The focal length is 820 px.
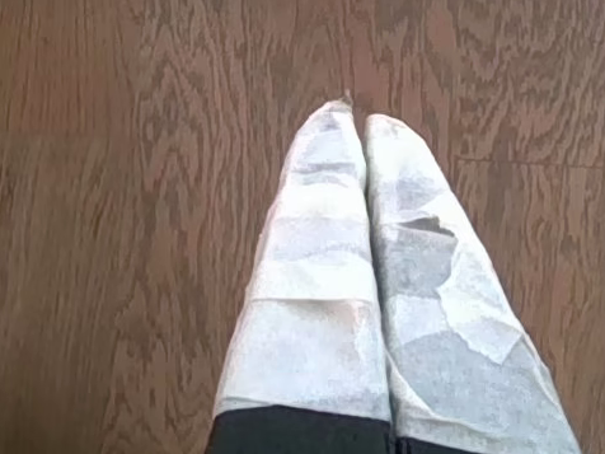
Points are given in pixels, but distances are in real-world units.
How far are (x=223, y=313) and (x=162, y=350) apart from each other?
54mm

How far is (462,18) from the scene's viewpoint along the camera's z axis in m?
0.667

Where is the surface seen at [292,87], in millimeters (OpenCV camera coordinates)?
(-7, -114, 657)

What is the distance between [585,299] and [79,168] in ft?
1.343

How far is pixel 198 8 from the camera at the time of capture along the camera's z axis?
2.178 ft

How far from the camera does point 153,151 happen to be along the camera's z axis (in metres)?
0.648

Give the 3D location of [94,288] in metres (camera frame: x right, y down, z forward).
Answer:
(-0.161, 0.046, 0.633)

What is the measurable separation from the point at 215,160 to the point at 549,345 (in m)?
0.296

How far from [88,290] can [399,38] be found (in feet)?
1.049

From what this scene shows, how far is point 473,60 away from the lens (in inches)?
26.09

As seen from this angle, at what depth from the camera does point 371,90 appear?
65.8 cm

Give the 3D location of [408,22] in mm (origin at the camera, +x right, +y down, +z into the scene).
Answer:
(87, -169, 666)

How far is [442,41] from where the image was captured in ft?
2.180

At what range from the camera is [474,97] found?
659mm

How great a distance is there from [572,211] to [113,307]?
0.366 m

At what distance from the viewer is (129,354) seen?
0.628 meters

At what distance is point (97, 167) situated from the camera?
64.5 centimetres
